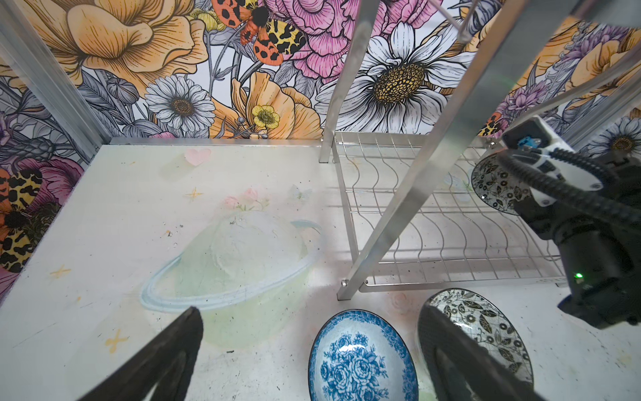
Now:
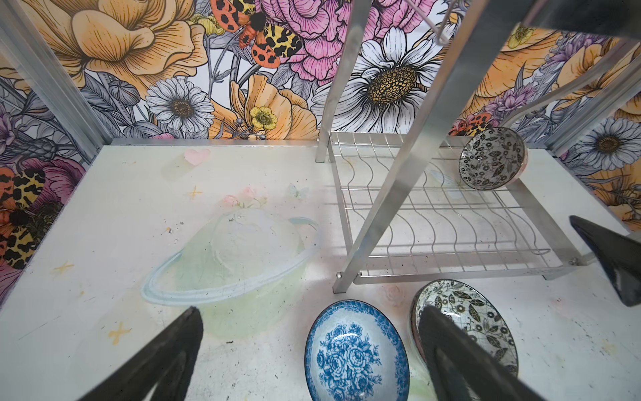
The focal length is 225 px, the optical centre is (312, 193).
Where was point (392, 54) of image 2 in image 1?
[399, 51]
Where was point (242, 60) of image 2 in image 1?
[244, 57]
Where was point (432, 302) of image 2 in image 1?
[440, 311]
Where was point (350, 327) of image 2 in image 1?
[355, 337]
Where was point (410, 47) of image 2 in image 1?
[418, 43]
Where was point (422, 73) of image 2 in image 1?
[430, 71]
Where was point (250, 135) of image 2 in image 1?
[252, 135]
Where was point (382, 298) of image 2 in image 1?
[388, 306]
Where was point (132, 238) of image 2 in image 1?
[130, 241]
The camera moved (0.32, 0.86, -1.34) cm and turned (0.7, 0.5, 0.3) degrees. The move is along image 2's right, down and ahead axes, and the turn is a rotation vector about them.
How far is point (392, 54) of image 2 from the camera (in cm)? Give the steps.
Match in image 1: (399, 51)
Lens distortion: small, but non-square pixels can throw off triangulation
Estimated depth ~ 44.1 cm
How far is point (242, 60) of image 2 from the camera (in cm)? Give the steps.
Match in image 1: (244, 57)
Lens distortion: small, but non-square pixels can throw off triangulation
Estimated depth ~ 42.1 cm
